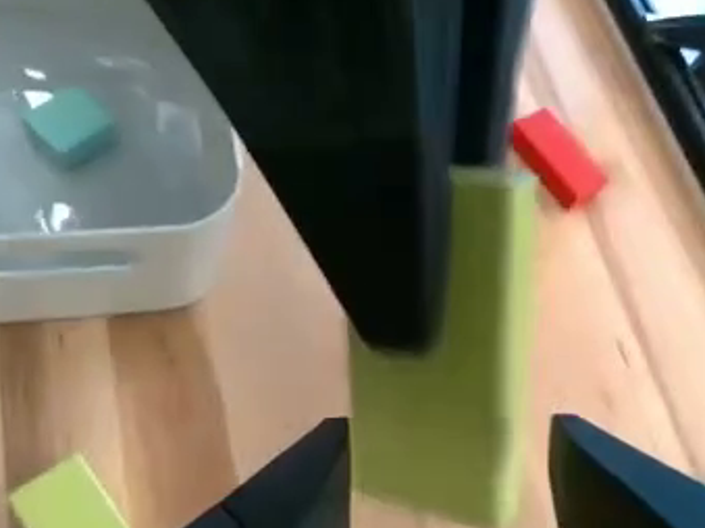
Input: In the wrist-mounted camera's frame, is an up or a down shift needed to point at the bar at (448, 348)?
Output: The answer is up.
